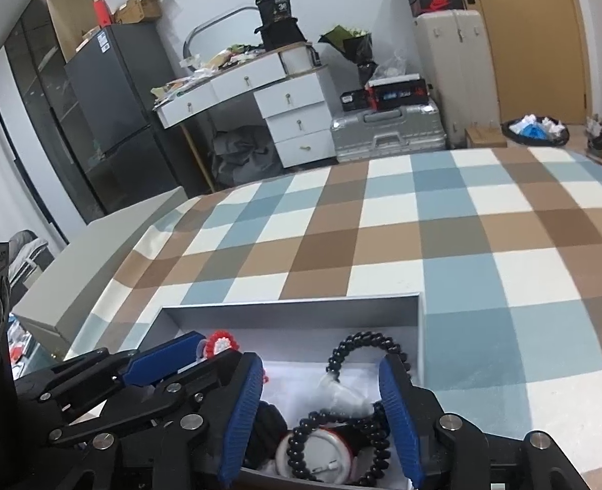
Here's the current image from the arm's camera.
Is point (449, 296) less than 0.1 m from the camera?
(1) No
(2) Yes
1
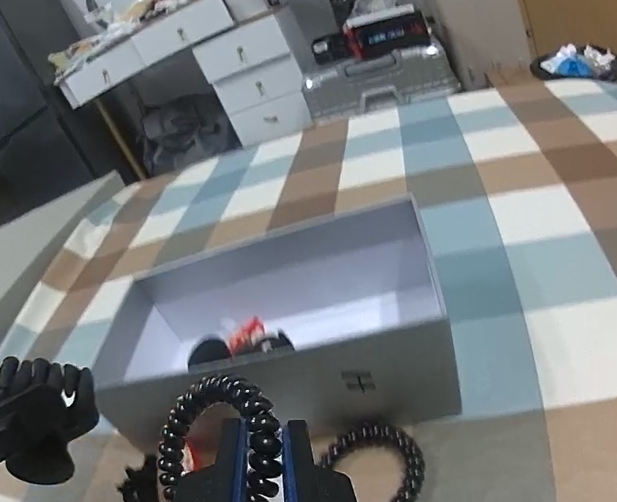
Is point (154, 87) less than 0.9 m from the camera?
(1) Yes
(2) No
2
